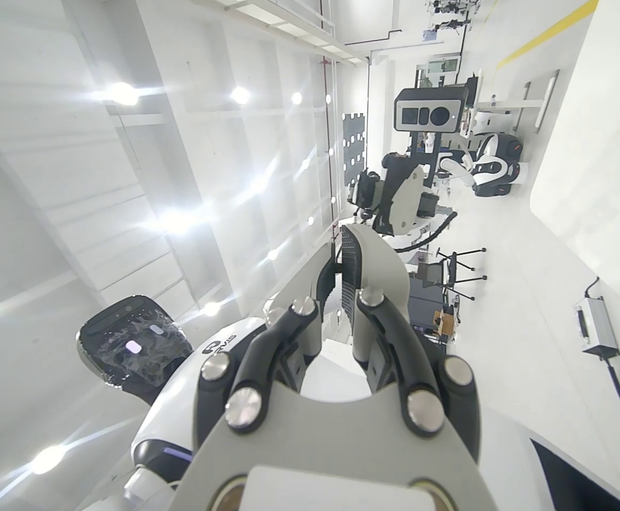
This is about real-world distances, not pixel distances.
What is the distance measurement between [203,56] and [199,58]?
0.336ft

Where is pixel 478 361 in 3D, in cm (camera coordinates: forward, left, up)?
(267.1, -200.0, -124.2)

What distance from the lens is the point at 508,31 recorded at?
9.000 feet

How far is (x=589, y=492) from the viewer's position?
36.0 centimetres

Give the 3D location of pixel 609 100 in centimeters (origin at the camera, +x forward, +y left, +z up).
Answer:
(29.8, -46.3, 24.1)

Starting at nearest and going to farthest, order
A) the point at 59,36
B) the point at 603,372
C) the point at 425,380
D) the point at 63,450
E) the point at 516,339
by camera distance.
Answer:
the point at 425,380
the point at 603,372
the point at 516,339
the point at 59,36
the point at 63,450

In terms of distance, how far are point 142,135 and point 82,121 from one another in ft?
2.271

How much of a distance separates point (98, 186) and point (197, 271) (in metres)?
2.121

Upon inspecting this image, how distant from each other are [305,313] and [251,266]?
6.060 metres

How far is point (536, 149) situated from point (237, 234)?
17.087 feet

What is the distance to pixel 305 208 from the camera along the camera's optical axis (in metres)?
7.003

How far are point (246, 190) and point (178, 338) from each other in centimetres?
529.7

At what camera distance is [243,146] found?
524.2 centimetres

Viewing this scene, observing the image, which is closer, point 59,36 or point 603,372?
point 603,372

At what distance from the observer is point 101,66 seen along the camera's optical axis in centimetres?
382.0

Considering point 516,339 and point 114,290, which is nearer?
point 516,339

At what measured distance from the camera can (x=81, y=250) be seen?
410.7 cm

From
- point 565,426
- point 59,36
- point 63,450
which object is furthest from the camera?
point 63,450

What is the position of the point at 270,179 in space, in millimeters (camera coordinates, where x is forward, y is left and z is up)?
(5909, 933, 1906)

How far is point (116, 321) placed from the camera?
60.6 centimetres

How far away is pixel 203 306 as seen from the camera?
17.553ft

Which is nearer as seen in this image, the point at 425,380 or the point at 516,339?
the point at 425,380

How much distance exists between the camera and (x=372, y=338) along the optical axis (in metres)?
0.086
